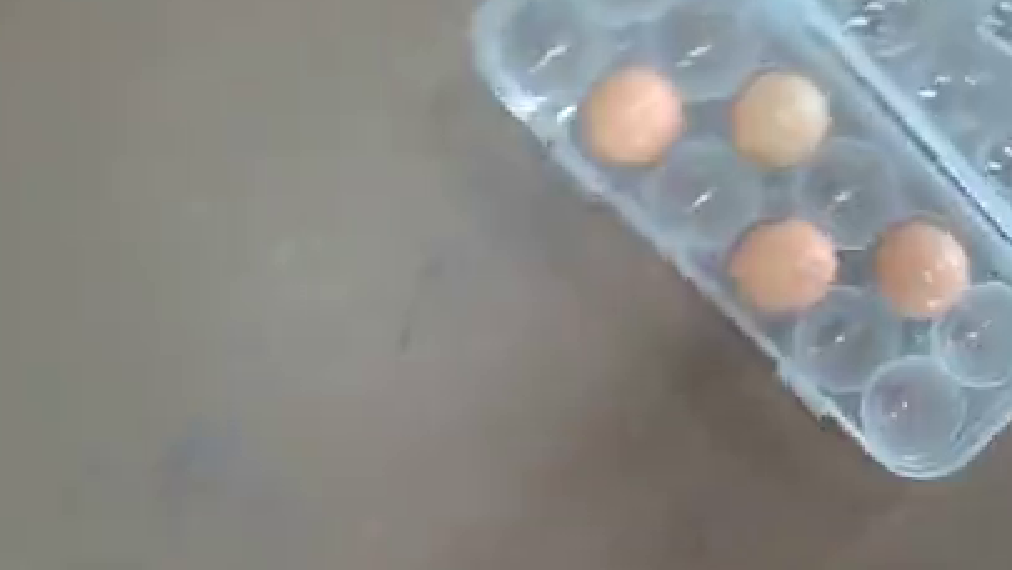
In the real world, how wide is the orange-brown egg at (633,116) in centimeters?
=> 4.2
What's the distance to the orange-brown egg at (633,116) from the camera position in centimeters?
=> 40.5
